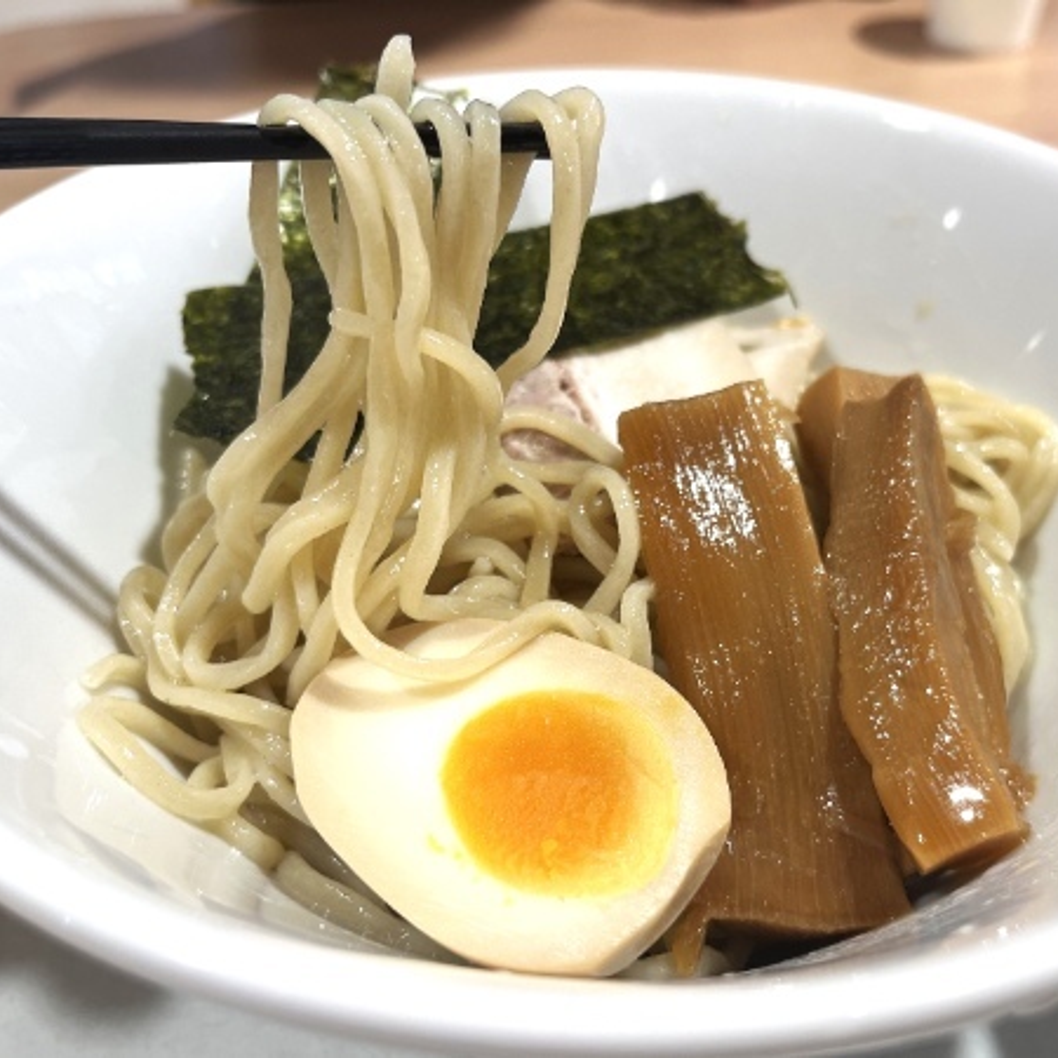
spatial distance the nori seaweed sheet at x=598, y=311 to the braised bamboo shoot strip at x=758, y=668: 7 centimetres
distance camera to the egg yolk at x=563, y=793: 20 centimetres
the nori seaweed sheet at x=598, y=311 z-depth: 27 centimetres
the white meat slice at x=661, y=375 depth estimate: 26 centimetres
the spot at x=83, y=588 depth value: 23 centimetres
